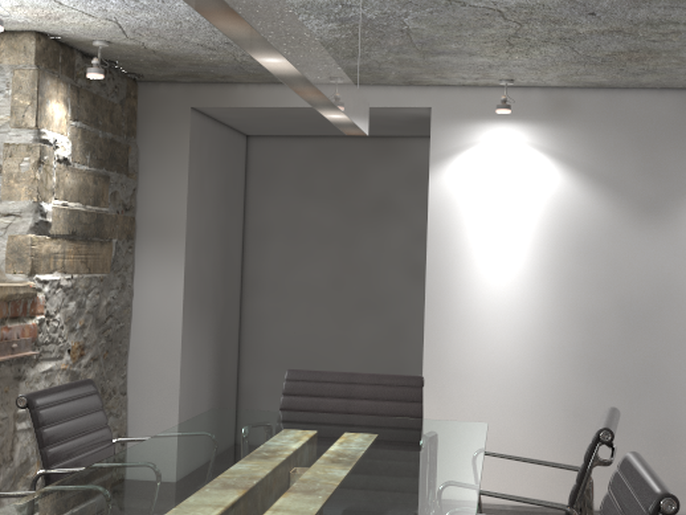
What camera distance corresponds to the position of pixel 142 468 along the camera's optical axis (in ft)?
9.09

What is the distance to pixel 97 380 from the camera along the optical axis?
5786 millimetres

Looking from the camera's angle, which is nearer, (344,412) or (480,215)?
(344,412)

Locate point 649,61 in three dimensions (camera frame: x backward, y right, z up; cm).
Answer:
(-520, 137, 87)

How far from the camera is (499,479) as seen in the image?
605 cm

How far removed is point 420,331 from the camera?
24.5 feet

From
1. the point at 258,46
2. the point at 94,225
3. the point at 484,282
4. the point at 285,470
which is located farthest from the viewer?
the point at 484,282

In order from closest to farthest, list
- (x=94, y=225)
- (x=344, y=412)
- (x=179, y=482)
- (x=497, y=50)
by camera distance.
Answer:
(x=179, y=482) < (x=344, y=412) < (x=497, y=50) < (x=94, y=225)

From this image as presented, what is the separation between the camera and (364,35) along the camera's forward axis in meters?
4.83

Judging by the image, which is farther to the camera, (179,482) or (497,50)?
(497,50)

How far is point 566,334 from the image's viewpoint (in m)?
6.01

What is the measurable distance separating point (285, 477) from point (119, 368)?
3634 mm

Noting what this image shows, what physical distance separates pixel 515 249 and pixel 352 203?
5.70 ft

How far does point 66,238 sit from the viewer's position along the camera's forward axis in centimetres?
536

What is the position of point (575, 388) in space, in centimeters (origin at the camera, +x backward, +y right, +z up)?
(-600, 118, -67)

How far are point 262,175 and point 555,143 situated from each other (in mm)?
2279

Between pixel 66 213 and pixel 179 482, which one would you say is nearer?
pixel 179 482

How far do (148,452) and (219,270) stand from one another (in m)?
4.08

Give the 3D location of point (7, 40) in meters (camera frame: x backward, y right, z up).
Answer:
(-4.99, -1.43, 0.93)

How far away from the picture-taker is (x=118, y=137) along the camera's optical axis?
6.00 meters

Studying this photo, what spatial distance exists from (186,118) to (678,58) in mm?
2600

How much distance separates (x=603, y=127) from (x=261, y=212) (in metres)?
2.51

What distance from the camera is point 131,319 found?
249 inches
